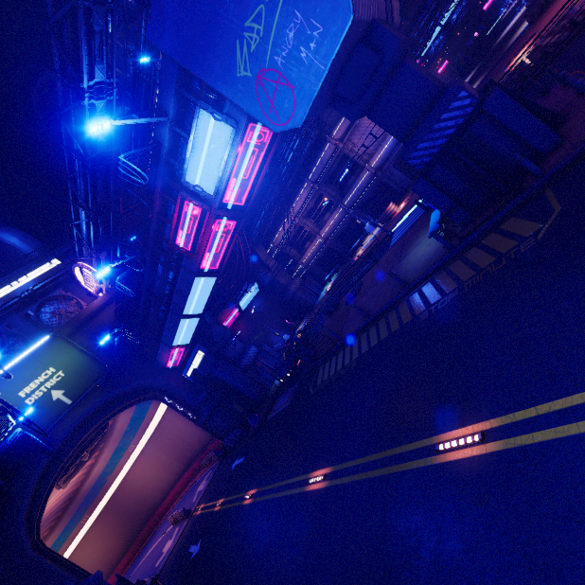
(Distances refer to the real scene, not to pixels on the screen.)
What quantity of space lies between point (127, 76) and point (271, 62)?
38.9 m

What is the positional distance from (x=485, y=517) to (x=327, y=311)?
67.2 feet

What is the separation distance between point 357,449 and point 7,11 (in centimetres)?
8214

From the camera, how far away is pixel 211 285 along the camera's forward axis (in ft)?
64.3

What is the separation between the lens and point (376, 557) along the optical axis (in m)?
6.48

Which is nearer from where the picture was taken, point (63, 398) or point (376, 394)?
point (376, 394)

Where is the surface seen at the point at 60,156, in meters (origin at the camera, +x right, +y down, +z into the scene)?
(-33.46, -19.57, 44.12)

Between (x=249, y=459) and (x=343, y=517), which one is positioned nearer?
(x=343, y=517)

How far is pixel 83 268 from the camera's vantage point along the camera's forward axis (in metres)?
29.5

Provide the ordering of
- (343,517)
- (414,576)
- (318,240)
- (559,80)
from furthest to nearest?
(318,240) → (559,80) → (343,517) → (414,576)

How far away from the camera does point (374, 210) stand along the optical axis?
109 ft

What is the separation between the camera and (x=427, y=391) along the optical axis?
8.37 m

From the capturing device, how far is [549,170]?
30.8 ft

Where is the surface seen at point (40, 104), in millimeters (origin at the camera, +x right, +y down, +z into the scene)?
(-33494, -24966, 40730)

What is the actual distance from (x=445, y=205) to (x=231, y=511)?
63.5ft

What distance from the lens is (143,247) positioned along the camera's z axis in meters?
17.8

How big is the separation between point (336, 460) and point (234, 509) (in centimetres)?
1034

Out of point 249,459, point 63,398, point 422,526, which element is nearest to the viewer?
point 422,526

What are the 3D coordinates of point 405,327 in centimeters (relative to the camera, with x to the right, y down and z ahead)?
(453, 139, 1204)

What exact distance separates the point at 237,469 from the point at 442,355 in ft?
63.0

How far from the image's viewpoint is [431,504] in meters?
6.08

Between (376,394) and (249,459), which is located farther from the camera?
(249,459)

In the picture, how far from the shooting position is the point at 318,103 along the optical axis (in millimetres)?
10726
